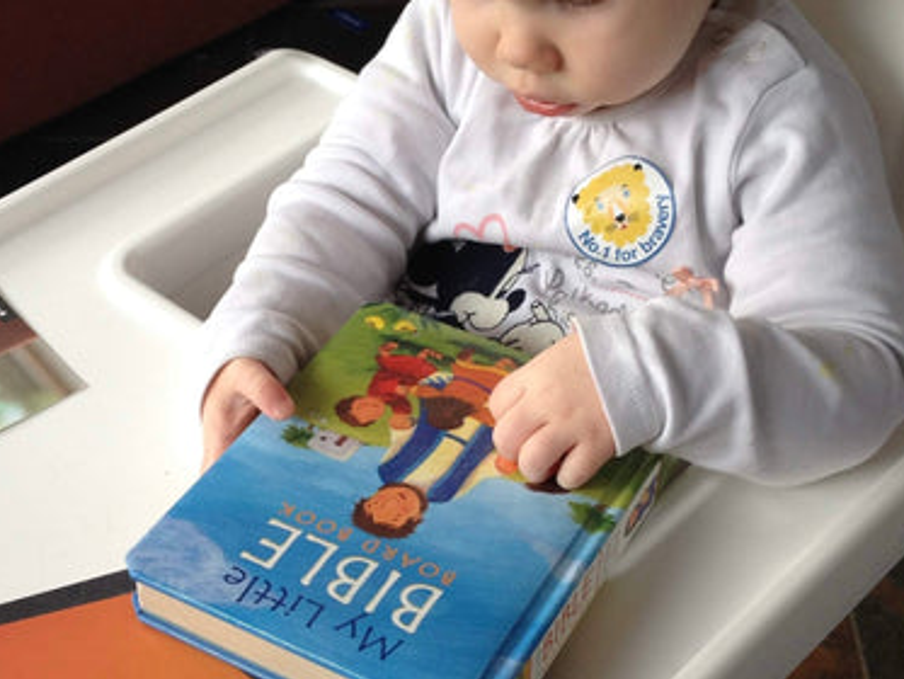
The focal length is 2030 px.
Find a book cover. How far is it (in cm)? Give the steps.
Pixel: (391, 544)
Opposite edges: (129, 554), (633, 529)
Apparent size = sqrt((633 - 129)**2 + (554 - 529)**2) = 505 px
Actual size ~ 17.5 cm
Distance from the camera = focal length * actual size / apparent size = 2030 * 17.5 / 505 = 70.3 cm
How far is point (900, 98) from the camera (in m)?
0.849
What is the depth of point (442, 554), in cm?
69.5
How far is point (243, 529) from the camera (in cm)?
71.1
